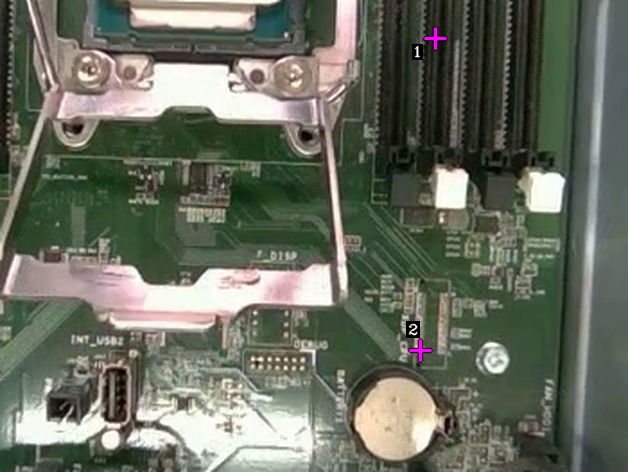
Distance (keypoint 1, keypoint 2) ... 7 centimetres
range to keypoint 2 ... 18 centimetres
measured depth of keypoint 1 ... 17 centimetres
